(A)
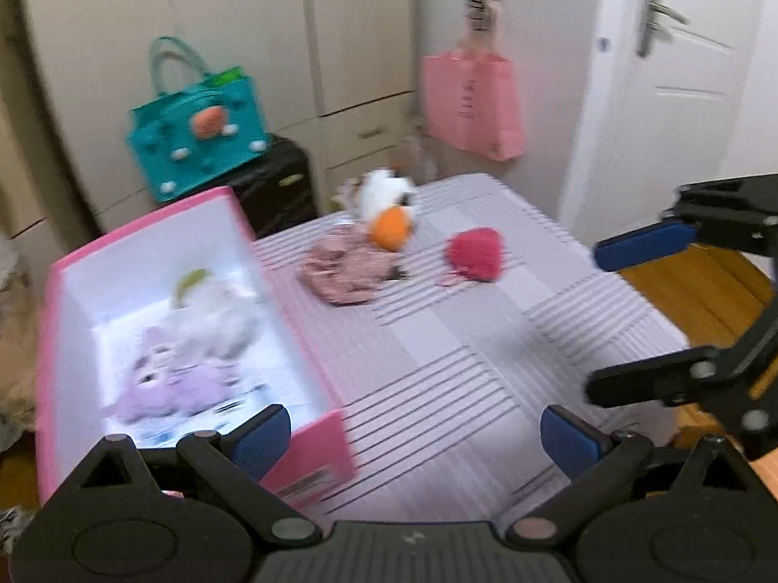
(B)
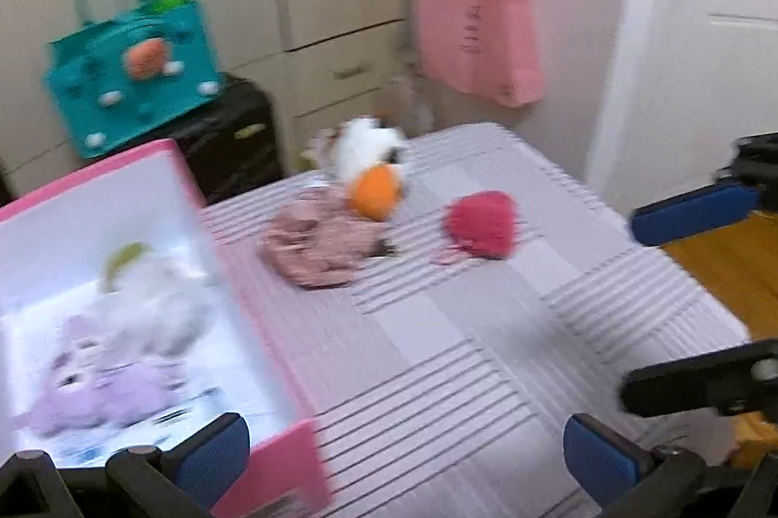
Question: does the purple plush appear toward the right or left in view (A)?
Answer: Left

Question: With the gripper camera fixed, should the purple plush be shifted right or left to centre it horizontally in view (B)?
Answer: Right

